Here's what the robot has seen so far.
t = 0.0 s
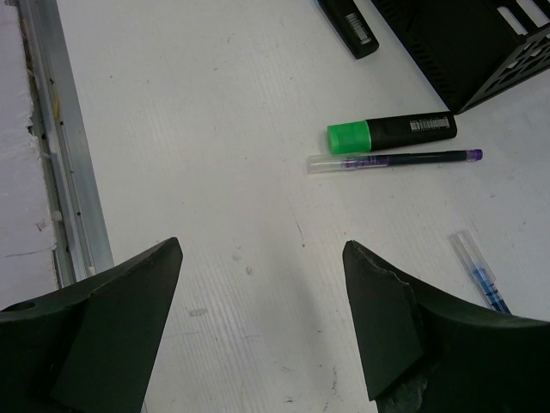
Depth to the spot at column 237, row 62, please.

About 31.6 centimetres.

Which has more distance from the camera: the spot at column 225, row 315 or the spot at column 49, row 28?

The farther one is the spot at column 49, row 28.

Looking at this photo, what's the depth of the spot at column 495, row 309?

24.9 centimetres from the camera.

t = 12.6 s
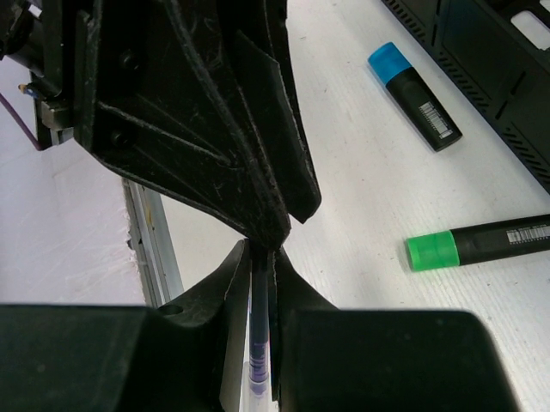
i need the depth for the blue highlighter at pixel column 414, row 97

Close to 27.6 centimetres.

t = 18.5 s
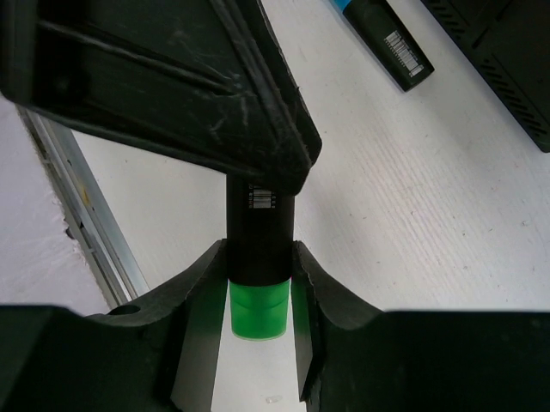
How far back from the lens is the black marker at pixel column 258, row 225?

13.0 centimetres, roughly.

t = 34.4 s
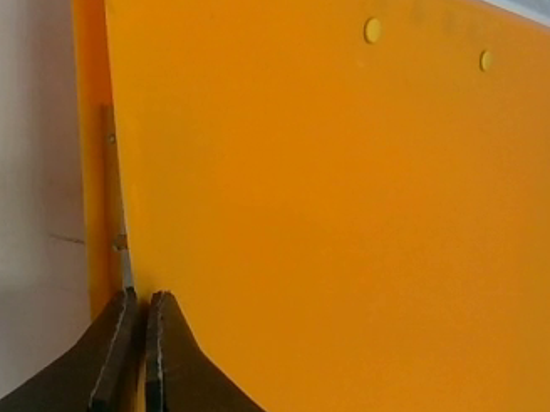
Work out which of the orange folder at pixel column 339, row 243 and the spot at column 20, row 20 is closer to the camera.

The spot at column 20, row 20 is the nearer one.

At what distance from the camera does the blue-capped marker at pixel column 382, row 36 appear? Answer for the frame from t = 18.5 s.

I'd say 22.8 centimetres.

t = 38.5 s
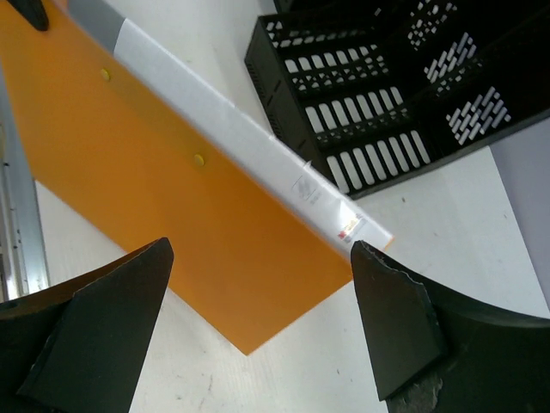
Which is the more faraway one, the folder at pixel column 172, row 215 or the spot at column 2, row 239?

The spot at column 2, row 239, I'd say.

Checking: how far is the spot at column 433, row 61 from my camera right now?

I'd say 50.2 centimetres.

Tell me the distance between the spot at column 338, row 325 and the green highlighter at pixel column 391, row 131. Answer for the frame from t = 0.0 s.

approx 15.9 centimetres

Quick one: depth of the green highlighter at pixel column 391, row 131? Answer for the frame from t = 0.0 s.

About 27.4 centimetres from the camera.

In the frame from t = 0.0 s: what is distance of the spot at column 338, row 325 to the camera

I'd say 25.6 centimetres.

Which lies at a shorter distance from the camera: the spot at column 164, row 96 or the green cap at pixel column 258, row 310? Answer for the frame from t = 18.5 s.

Going with the spot at column 164, row 96.

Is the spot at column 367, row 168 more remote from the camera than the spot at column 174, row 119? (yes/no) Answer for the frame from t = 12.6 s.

Yes.

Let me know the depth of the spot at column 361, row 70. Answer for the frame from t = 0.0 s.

That's 30.5 centimetres.

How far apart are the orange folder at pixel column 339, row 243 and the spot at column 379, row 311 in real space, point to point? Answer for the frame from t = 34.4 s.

About 3.5 centimetres.

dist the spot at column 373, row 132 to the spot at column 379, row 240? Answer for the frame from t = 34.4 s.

I'd say 3.7 centimetres.

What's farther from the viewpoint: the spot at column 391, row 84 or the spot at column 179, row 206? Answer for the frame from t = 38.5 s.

The spot at column 391, row 84, I'd say.

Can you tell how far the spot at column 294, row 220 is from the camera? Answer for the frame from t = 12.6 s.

Looks like 30.4 centimetres.

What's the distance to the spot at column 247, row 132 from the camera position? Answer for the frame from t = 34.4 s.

Its depth is about 19.2 centimetres.

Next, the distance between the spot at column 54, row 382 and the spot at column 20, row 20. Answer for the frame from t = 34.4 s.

That's roughly 11.6 centimetres.

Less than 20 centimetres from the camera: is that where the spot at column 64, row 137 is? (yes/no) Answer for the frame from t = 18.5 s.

No.

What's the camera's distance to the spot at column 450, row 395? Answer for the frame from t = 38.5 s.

Around 7.0 centimetres.

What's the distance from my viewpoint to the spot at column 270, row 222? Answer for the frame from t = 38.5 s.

Estimated at 20.7 centimetres.

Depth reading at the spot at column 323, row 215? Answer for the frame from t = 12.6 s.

Depth: 29.7 centimetres.

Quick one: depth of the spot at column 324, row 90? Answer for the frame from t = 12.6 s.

About 32.1 centimetres from the camera.

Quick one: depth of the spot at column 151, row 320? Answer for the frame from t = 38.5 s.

I'd estimate 12.6 centimetres.

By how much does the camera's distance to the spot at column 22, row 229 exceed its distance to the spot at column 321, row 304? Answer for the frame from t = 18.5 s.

24.3 centimetres.

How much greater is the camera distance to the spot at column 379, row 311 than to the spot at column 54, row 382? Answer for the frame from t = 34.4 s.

By about 15.1 centimetres.

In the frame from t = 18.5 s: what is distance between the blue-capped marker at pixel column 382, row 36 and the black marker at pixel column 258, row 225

They're about 17.8 centimetres apart.

